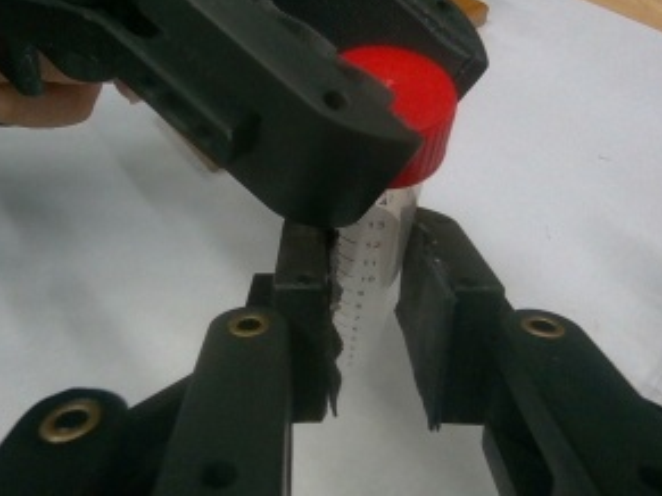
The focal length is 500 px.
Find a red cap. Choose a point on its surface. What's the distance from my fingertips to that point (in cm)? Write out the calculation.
Where the fingertips would meet: pixel (356, 251), depth ≈ 11.2 cm
Red cap: pixel (419, 85), depth ≈ 7.8 cm
Forward = object depth - fingertip depth = 7.8 - 11.2 = -3.4 cm
Right of the fingertips ≈ 0.7 cm
Down from the fingertips ≈ -2.8 cm
Straight-line distance = √(forward² + right² + down²) = √((-3.4)² + 0.7² + (-2.8)²) = 4.5 cm
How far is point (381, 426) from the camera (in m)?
0.20
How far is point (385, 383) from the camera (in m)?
0.21
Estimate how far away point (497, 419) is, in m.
0.07
